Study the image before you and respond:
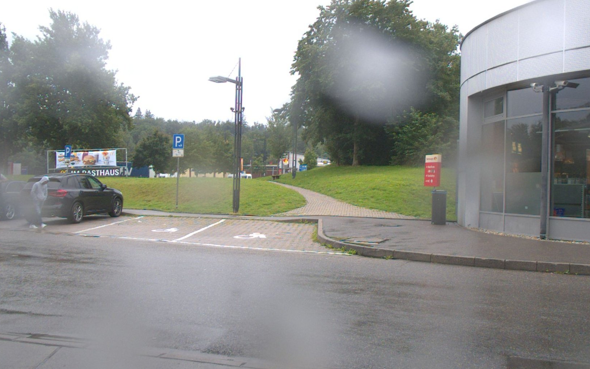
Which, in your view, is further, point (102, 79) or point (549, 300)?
point (102, 79)

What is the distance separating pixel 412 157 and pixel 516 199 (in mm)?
26241

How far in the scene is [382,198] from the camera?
2683 cm

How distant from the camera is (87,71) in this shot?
49.0 m

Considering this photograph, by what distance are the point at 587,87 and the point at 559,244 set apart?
473 cm

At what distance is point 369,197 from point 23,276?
19853mm

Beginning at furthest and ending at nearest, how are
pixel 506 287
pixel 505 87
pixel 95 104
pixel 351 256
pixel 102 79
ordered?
1. pixel 102 79
2. pixel 95 104
3. pixel 505 87
4. pixel 351 256
5. pixel 506 287

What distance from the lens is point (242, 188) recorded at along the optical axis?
28.1 metres

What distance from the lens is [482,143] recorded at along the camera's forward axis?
17.0 meters

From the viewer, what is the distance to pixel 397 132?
143 feet

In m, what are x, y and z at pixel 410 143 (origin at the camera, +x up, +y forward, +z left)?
(2.75, 41.70, -8.20)

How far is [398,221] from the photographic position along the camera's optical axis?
60.5 ft

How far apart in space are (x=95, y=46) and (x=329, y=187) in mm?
27903

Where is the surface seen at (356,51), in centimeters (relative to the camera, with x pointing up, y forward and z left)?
(909, 4191, -443)

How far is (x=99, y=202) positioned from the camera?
21.3 meters

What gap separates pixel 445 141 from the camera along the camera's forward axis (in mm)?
42241

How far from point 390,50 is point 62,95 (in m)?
30.0

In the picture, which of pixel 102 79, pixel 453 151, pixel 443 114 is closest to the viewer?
pixel 453 151

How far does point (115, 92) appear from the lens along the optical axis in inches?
2139

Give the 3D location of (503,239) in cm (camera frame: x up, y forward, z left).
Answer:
(-118, 1322, -467)

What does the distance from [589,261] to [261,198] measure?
17.3 meters

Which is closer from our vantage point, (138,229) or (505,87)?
(505,87)

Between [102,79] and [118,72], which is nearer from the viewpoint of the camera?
[102,79]
